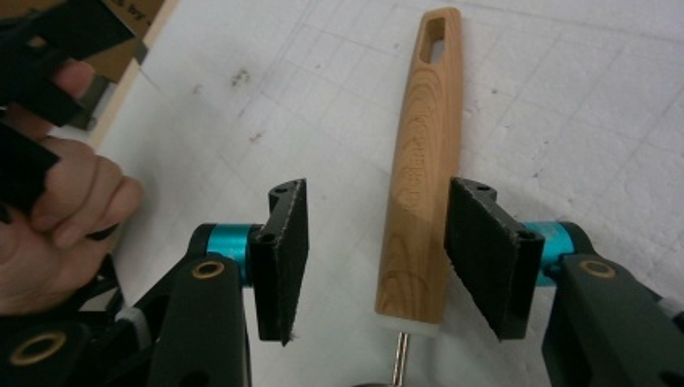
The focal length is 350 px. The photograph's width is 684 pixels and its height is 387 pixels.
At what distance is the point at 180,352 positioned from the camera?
4.9 cm

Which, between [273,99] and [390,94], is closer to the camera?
[390,94]

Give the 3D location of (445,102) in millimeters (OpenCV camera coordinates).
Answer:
(38, -33, 127)

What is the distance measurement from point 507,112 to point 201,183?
7.21 inches

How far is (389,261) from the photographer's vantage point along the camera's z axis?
11.5cm

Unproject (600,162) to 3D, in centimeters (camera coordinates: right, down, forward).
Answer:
(7.8, -0.9, 10.5)

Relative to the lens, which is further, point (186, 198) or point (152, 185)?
point (152, 185)

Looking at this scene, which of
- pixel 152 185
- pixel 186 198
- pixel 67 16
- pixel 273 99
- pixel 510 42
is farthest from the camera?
pixel 152 185

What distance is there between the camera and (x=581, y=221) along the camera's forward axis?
103 mm

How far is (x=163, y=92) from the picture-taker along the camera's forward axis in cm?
30.0

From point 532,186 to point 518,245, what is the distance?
2.26 inches

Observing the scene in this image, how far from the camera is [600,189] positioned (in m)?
0.103

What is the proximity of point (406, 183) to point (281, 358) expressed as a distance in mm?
95

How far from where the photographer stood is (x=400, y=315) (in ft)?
0.357

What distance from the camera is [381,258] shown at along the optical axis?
119 millimetres

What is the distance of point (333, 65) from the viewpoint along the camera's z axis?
18.5 cm

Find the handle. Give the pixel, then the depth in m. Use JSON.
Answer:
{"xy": [419, 160], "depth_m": 0.122}

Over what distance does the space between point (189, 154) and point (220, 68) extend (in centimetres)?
6.7
